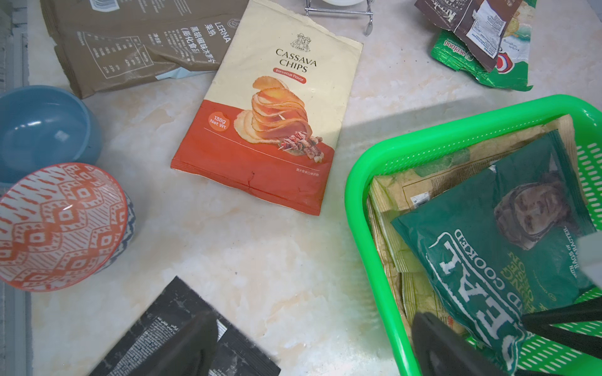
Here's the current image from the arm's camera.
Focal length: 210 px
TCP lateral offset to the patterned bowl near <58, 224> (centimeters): left 23.6
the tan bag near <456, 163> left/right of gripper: right
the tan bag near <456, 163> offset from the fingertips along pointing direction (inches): 7.0
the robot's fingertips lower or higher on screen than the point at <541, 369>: higher
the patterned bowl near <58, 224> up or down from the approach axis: down
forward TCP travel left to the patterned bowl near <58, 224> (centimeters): 10.5
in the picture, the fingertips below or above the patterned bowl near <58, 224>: below
